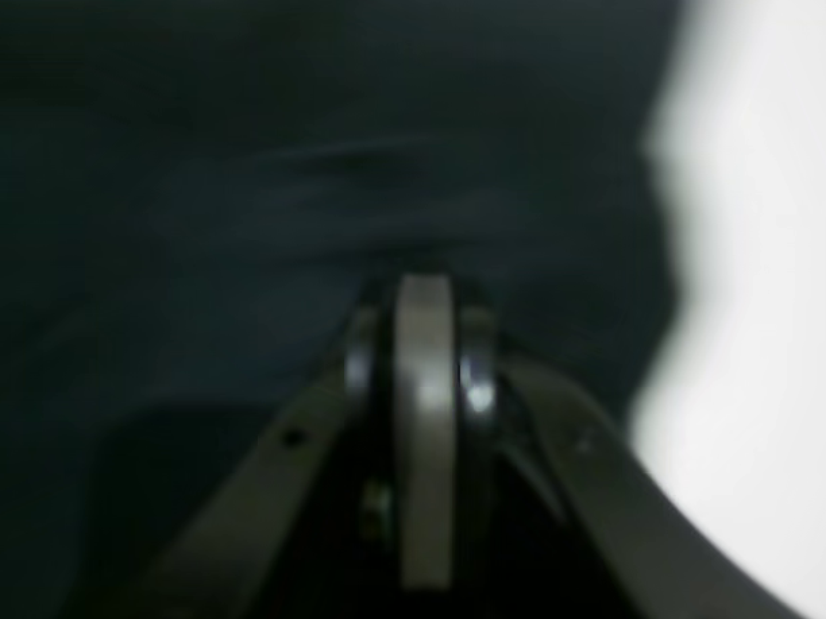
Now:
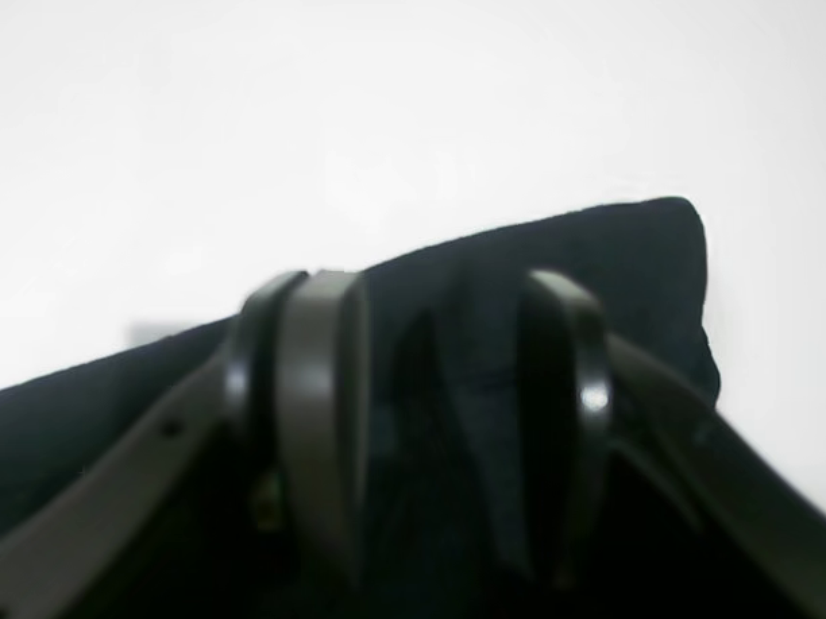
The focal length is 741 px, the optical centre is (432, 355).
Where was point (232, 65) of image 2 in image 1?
out of view
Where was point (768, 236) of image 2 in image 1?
out of view
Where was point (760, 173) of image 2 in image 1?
out of view
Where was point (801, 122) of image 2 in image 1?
out of view
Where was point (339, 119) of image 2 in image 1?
out of view
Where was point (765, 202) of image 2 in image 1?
out of view
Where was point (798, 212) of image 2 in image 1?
out of view
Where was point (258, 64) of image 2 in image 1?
out of view
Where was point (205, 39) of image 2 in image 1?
out of view
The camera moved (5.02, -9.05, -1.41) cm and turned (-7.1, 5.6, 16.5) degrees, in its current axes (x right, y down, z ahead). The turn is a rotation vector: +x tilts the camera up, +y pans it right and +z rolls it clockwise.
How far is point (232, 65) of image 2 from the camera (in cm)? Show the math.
Match in image 1: out of view, so can't triangulate
Estimated depth: about 18.4 cm
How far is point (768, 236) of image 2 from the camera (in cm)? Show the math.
Match in image 1: out of view, so can't triangulate
Estimated depth: about 27.9 cm
